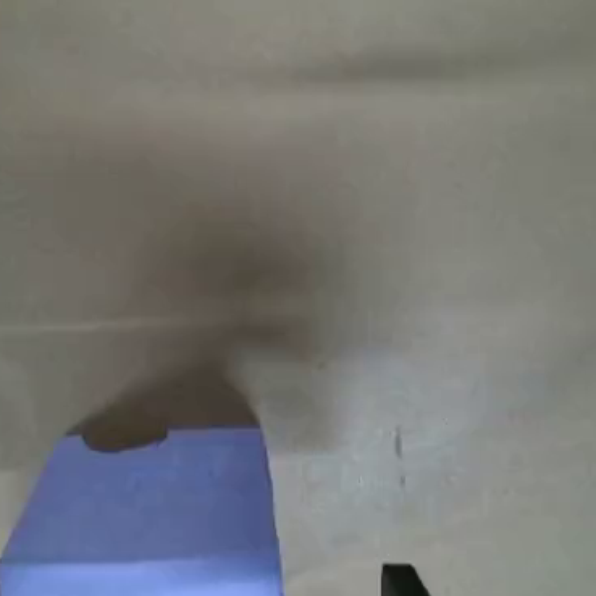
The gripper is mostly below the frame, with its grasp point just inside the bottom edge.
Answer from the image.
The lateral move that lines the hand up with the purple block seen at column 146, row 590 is 0.9 centimetres left.
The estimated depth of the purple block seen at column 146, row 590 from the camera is 12.1 centimetres.
